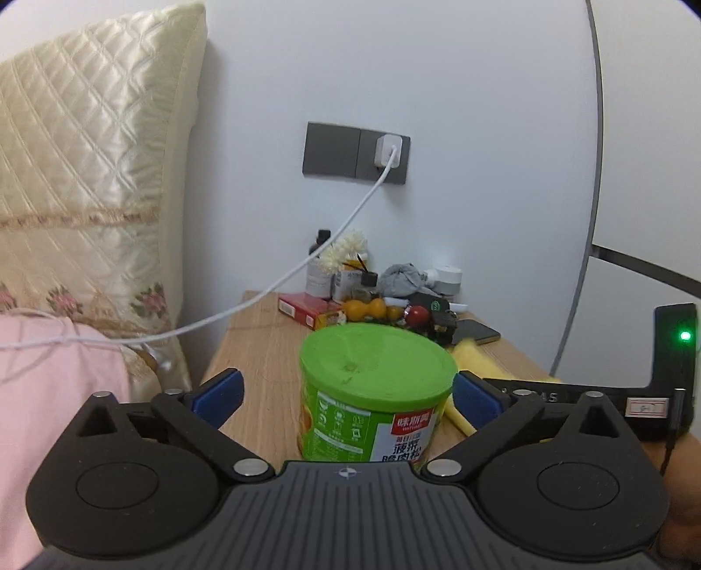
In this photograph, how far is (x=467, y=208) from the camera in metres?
0.543

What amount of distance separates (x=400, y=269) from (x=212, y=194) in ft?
1.061

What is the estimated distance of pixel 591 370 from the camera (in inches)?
22.06

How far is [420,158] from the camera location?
1.660 feet

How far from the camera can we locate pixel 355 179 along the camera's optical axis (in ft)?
1.655

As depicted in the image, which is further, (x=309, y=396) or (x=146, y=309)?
(x=146, y=309)

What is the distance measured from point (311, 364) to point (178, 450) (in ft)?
0.410

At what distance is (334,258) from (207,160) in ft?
0.883

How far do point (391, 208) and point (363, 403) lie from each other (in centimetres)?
42.4

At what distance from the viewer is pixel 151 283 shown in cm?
39.1

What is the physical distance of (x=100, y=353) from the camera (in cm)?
30.3

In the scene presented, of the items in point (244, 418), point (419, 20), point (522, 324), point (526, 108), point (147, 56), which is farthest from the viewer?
point (522, 324)

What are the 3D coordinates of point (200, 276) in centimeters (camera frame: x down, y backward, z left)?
(-2.9, -51.4, 24.6)

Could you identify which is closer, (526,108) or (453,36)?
(453,36)

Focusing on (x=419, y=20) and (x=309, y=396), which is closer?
(x=309, y=396)

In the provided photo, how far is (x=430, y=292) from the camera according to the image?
1.665 ft

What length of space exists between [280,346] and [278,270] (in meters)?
0.202

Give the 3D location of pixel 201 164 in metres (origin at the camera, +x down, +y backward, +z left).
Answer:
(-0.207, -0.459, 0.233)

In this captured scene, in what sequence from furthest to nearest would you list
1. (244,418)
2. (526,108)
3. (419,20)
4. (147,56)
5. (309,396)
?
(526,108), (419,20), (147,56), (244,418), (309,396)

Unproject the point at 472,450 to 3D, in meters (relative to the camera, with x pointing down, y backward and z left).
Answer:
(0.036, -0.065, -0.029)

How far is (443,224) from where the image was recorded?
1.793ft

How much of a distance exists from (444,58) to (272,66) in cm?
29.7

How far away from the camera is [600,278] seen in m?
0.557
